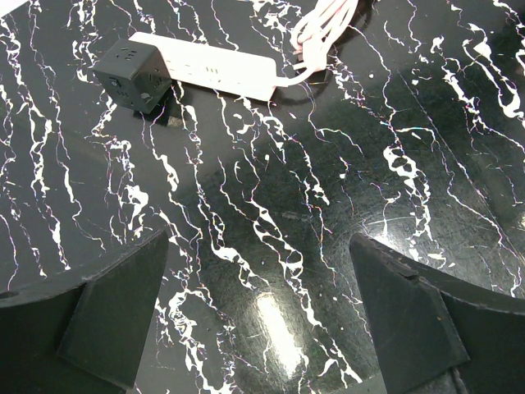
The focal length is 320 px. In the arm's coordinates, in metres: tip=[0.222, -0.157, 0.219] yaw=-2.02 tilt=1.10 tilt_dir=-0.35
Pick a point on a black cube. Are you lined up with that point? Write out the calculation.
Black cube: at (132, 73)
Going straight down, the gripper lands at: (300, 260)
Offset right in the picture ≈ -0.180 m
Offset up in the picture ≈ 0.206 m
Picture right, in the arm's axes = (cos(yaw), sin(yaw)) = (cos(-2.02), sin(-2.02)) = (-0.434, -0.901)
Picture up, in the arm's axes = (-sin(yaw), cos(yaw)) = (0.901, -0.434)
Move = offset right × picture right + offset up × picture up = -0.180 × (-0.434, -0.901) + 0.206 × (0.901, -0.434) = (0.264, 0.073) m
Goal = tip + move = (0.222, -0.157) + (0.264, 0.073) = (0.486, -0.084) m
Distance to move = √(0.264² + 0.073²) = 0.274 m
Lined up (within 0.02 m)? 0.274 ≥ 0.02, so no
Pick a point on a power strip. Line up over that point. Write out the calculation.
Power strip: at (232, 71)
Going straight down, the gripper lands at: (300, 260)
Offset right in the picture ≈ -0.070 m
Offset up in the picture ≈ 0.215 m
Picture right, in the arm's axes = (cos(yaw), sin(yaw)) = (cos(-2.02), sin(-2.02)) = (-0.434, -0.901)
Picture up, in the arm's axes = (-sin(yaw), cos(yaw)) = (0.901, -0.434)
Move = offset right × picture right + offset up × picture up = -0.070 × (-0.434, -0.901) + 0.215 × (0.901, -0.434) = (0.224, -0.030) m
Goal = tip + move = (0.222, -0.157) + (0.224, -0.030) = (0.446, -0.187) m
Distance to move = √(0.224² + (-0.030)²) = 0.226 m
Lined up before the move (within 0.02 m)? 0.226 ≥ 0.02, so no
